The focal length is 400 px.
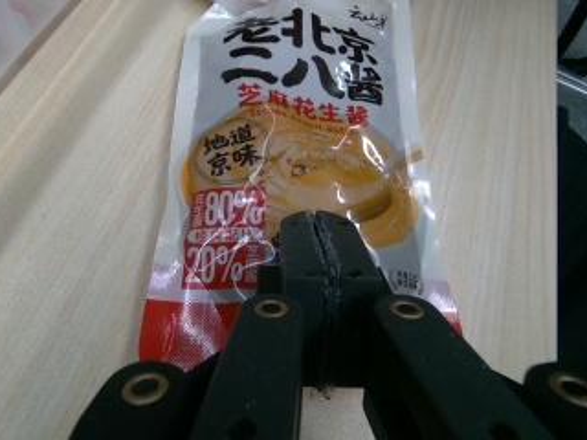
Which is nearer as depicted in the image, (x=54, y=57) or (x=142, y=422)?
(x=142, y=422)

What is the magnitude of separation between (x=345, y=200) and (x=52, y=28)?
12.3 centimetres

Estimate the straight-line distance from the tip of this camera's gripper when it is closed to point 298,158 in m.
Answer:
0.027

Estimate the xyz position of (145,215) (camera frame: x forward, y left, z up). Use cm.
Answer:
(12.3, 4.6, 0.1)

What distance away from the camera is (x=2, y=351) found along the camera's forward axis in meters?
0.100

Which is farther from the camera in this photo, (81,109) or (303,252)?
(81,109)

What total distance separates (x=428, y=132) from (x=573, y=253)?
0.142 meters

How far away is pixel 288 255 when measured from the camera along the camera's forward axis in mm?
81

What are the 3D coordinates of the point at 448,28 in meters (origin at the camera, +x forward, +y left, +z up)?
(0.189, -0.073, 0.091)

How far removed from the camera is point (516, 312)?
0.450 ft

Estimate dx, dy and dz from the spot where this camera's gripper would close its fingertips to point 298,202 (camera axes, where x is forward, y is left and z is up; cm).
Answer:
(0.1, 0.5, 1.1)

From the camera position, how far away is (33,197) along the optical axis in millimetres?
117

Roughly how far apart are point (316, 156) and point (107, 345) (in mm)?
81

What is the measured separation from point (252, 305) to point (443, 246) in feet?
0.306

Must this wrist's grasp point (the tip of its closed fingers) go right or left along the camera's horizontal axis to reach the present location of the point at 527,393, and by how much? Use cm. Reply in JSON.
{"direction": "right", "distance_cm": 2.8}

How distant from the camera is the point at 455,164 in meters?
0.157

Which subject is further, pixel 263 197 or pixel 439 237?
pixel 439 237

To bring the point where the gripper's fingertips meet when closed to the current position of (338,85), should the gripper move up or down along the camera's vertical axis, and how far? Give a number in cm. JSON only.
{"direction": "up", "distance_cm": 5.3}

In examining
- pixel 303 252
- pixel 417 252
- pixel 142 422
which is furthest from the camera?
pixel 417 252

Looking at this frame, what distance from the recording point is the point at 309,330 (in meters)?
0.076

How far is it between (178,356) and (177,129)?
73mm

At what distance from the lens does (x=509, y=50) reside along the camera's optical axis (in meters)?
0.192

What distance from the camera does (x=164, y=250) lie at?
113mm

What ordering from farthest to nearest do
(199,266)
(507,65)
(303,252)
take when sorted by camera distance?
1. (507,65)
2. (199,266)
3. (303,252)

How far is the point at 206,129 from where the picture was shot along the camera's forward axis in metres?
0.126

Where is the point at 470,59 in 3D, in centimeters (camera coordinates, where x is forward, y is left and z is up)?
(18.4, -8.1, 7.3)

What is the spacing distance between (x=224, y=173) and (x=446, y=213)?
8.3 centimetres
